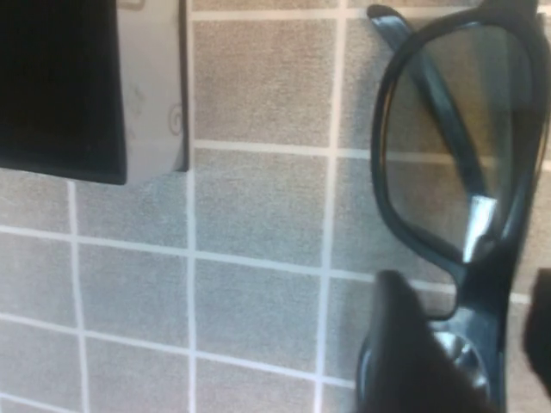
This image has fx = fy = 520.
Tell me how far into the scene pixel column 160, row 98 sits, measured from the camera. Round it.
The distance from the camera to pixel column 160, row 98 is 6 in.
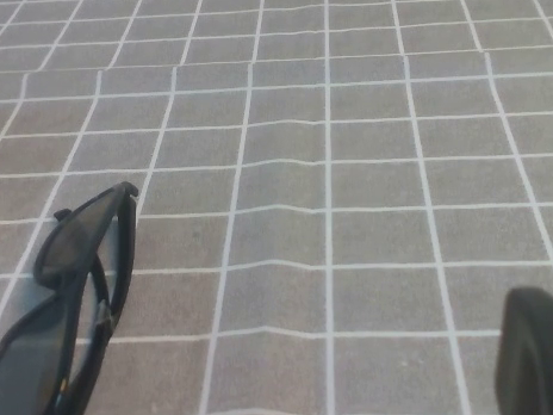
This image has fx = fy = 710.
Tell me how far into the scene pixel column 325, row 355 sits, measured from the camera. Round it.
The distance from the camera to pixel column 325, row 355 is 11 in.
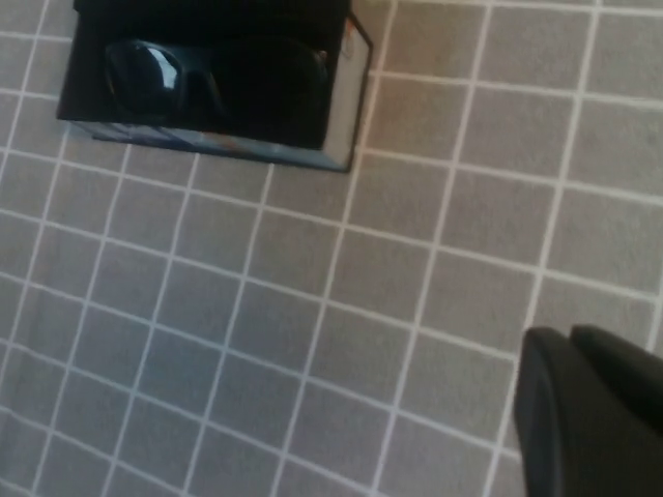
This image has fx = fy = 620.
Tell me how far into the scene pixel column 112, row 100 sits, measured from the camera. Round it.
The distance from the camera to pixel column 112, row 100 is 14 in.
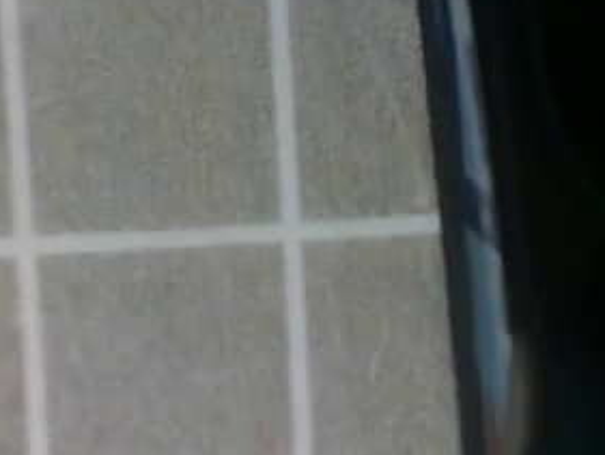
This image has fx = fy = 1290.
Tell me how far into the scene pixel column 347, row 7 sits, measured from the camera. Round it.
The distance from the camera to pixel column 347, row 7 is 7 in.
